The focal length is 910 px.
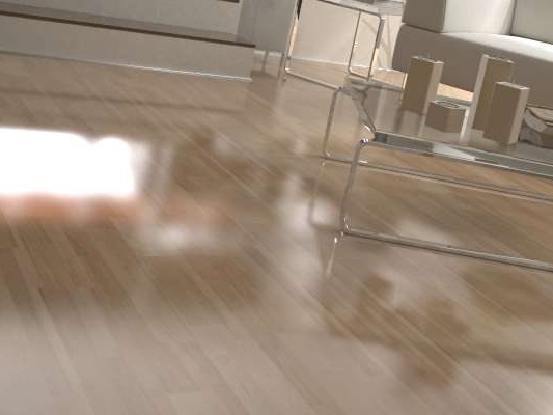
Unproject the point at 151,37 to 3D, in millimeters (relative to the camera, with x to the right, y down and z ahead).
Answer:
(-490, -664, 3530)

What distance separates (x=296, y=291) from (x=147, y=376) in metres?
0.45

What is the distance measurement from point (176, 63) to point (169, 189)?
5.16 feet

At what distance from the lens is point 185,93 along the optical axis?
323 centimetres

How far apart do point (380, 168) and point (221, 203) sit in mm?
769

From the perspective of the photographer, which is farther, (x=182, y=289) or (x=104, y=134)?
(x=104, y=134)

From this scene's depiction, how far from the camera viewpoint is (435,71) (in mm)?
2293

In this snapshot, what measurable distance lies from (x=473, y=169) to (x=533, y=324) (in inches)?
49.2

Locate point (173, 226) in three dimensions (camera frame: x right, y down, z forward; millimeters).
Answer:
(-212, 37, 1909)

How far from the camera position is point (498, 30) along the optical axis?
3.76 meters

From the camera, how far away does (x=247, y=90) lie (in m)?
3.53

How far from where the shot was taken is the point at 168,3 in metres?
3.77

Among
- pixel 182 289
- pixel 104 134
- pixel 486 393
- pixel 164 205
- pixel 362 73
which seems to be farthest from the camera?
pixel 362 73

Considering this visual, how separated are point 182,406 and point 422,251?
94 cm

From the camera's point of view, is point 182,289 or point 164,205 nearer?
point 182,289

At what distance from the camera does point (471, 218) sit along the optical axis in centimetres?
241

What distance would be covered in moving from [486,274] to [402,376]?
608 millimetres

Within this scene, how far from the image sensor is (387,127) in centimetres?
206

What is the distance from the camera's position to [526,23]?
3798mm

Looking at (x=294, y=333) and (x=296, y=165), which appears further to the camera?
(x=296, y=165)

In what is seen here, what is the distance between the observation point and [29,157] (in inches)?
85.3

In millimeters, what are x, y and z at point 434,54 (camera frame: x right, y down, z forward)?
(604, -582, 3419)

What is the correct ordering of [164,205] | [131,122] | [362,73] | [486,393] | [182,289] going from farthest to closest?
[362,73]
[131,122]
[164,205]
[182,289]
[486,393]
